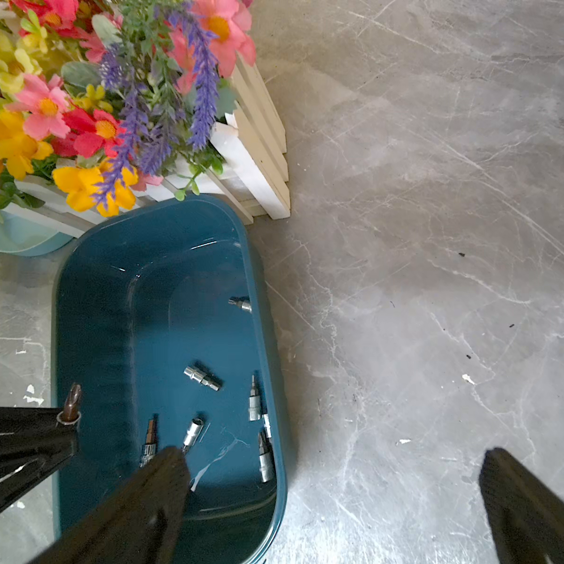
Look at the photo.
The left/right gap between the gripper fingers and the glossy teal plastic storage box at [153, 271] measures 6.9 inches left.
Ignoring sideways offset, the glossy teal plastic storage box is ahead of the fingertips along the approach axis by 8.7 inches.
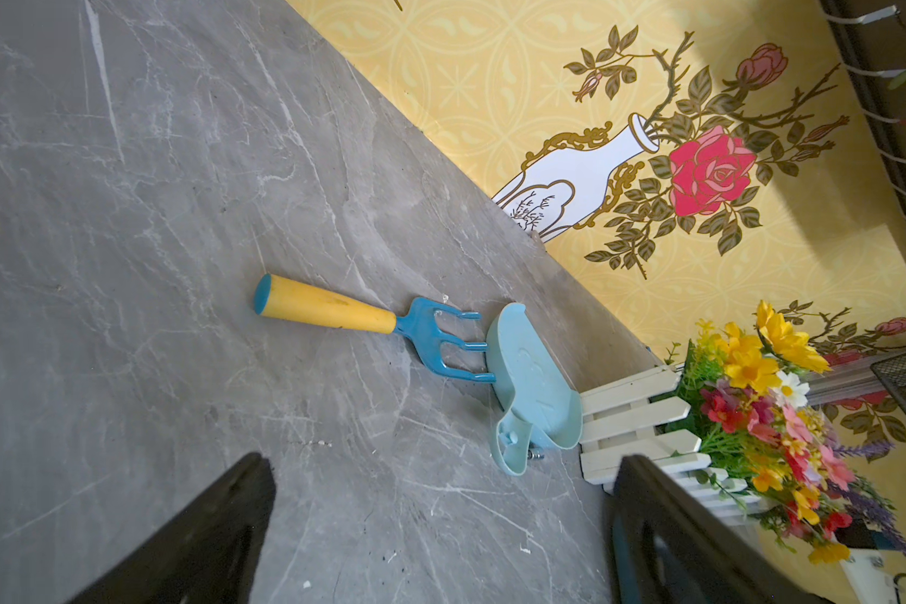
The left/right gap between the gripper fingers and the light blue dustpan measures 4.3 inches right.
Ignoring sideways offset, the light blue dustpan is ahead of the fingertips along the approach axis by 9.0 inches.
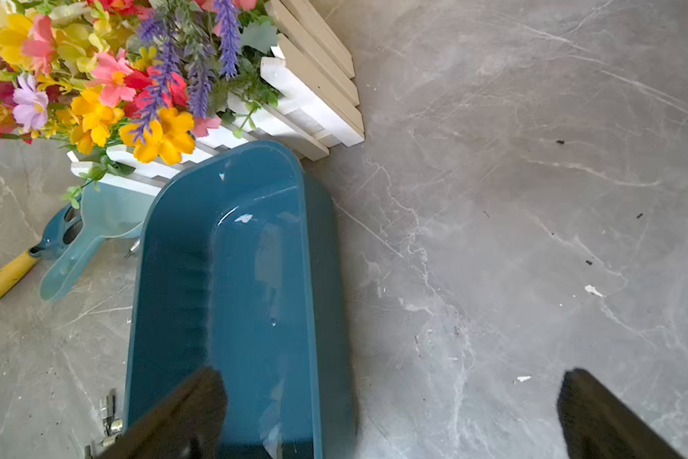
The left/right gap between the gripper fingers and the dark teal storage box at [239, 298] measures 5.3 inches left.
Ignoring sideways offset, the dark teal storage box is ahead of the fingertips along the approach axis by 7.3 inches.
